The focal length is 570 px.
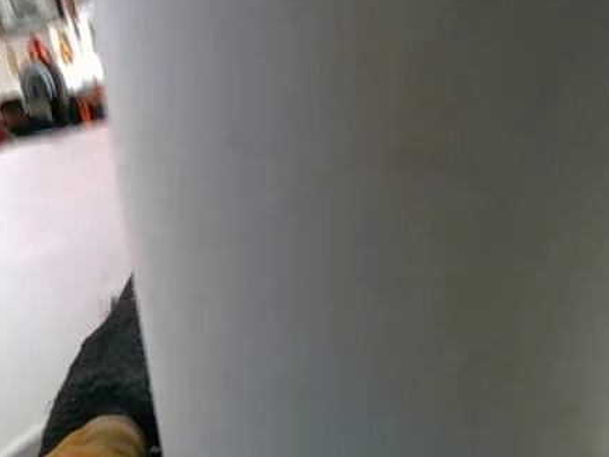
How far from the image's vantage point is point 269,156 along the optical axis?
0.046 meters

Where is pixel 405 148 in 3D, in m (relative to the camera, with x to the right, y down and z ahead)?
(0.008, -0.006, 0.045)

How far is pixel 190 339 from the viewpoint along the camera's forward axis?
0.192 feet

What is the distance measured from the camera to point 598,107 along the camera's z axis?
44 mm

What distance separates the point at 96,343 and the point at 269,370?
0.086 feet

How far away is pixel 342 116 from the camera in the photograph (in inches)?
1.73

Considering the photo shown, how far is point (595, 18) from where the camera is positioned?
41mm

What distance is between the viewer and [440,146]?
44 mm

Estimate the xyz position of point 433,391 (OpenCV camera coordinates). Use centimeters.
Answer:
(1.2, 1.5, 5.5)

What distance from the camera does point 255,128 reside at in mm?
46

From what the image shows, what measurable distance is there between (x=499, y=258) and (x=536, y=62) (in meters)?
0.016

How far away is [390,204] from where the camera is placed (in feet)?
0.153

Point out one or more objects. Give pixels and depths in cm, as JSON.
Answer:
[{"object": "leg", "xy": [380, 200], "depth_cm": 4.7}]

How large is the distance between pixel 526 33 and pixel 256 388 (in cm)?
4.0
